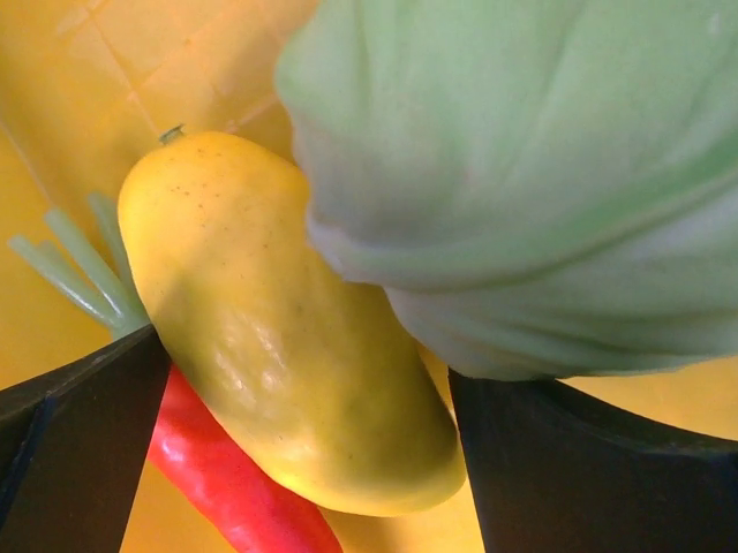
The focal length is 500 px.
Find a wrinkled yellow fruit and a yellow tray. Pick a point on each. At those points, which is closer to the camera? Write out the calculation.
Wrinkled yellow fruit: at (293, 350), depth ≈ 11.6 cm
Yellow tray: at (1, 100), depth ≈ 18.1 cm
Compare the depths: 11.6 < 18.1
Answer: wrinkled yellow fruit
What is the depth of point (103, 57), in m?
0.164
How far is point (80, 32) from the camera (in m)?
0.164
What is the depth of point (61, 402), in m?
0.089
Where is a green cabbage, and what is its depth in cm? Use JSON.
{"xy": [548, 146], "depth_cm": 7.3}
